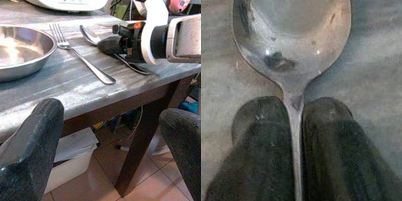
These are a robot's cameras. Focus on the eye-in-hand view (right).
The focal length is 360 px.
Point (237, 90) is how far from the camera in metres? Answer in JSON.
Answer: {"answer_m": 0.109}
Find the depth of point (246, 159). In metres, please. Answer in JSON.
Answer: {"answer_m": 0.077}
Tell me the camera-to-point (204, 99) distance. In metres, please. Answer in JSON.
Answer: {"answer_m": 0.108}
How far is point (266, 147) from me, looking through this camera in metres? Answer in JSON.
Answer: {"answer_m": 0.081}
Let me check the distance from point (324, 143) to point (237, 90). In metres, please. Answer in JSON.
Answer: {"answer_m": 0.038}
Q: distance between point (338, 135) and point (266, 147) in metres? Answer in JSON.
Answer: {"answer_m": 0.017}
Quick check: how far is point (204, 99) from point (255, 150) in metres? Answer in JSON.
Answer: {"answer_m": 0.036}
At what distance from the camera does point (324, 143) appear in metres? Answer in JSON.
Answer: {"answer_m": 0.083}
